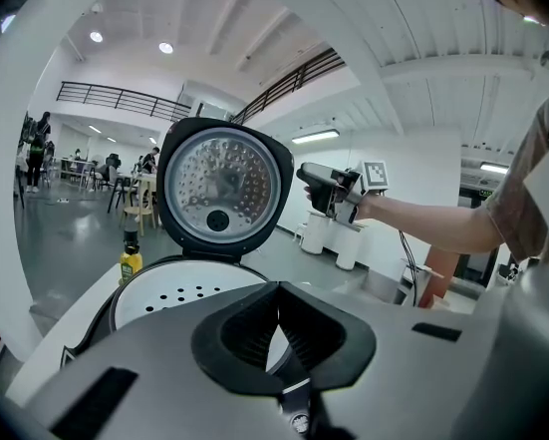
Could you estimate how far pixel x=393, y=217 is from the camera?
0.27 metres.

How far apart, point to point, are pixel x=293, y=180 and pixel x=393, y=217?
3.81 metres.

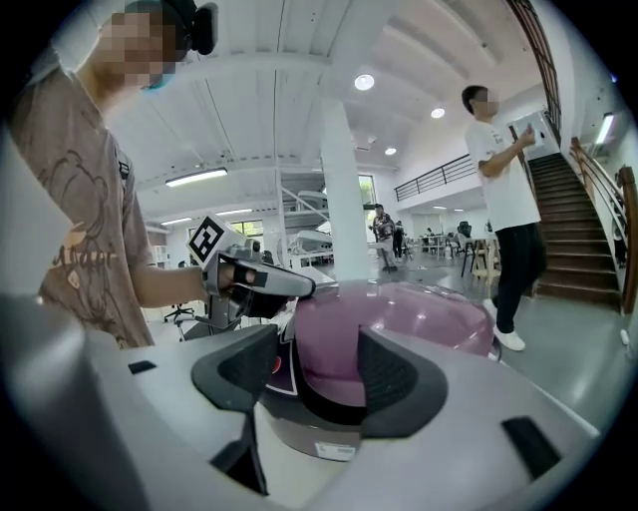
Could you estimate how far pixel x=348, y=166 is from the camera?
1.24 metres.

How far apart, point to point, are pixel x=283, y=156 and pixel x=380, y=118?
4.94 metres.

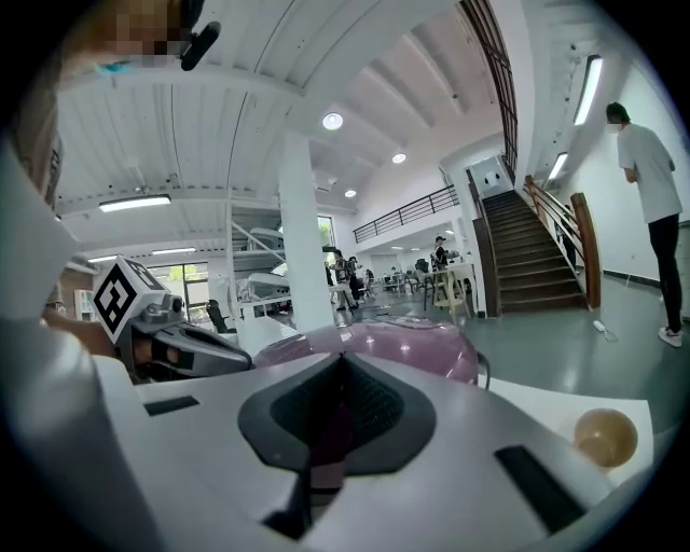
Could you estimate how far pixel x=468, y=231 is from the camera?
1.83 metres.

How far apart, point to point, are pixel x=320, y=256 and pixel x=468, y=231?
1.96 metres.

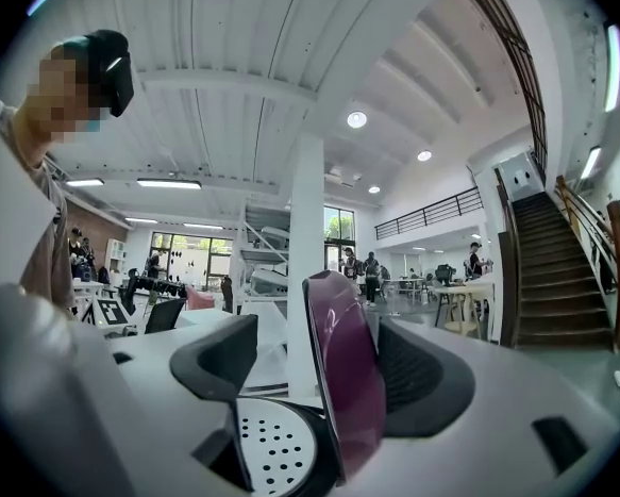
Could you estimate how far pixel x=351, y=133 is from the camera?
4.83 metres.

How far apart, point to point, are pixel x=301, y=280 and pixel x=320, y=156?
1.21 metres.

